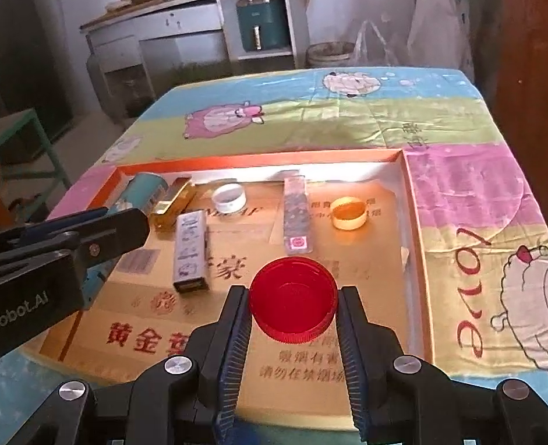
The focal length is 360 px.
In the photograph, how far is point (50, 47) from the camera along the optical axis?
2188mm

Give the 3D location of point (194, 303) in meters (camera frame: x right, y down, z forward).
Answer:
(-0.058, 0.059, 0.254)

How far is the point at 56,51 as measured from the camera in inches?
87.97

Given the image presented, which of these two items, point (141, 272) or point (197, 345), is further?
point (141, 272)

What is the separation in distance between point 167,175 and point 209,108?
0.207m

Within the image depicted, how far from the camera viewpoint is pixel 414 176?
1.050 ft

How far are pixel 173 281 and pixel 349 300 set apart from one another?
0.176 metres

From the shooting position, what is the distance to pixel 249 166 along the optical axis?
13.40 inches

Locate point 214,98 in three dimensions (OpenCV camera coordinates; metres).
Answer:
(-0.099, -0.201, 0.559)

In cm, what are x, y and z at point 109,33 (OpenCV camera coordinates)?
(-92.0, -101.1, 162.1)

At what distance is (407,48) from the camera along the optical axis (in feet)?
4.294

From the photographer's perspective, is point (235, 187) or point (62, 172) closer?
point (235, 187)

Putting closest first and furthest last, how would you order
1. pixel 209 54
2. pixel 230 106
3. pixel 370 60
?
pixel 230 106 → pixel 370 60 → pixel 209 54

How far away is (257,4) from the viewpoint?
1.493m

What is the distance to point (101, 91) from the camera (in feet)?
6.748

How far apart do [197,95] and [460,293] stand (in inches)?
20.72

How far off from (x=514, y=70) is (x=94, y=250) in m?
0.982

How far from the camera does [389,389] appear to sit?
0.234ft

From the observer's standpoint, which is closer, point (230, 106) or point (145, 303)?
point (145, 303)

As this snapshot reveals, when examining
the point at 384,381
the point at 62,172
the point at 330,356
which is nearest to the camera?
the point at 384,381

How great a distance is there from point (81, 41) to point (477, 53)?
2.603 meters

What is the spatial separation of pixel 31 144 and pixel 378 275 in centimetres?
269.9

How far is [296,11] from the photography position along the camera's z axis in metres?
1.493
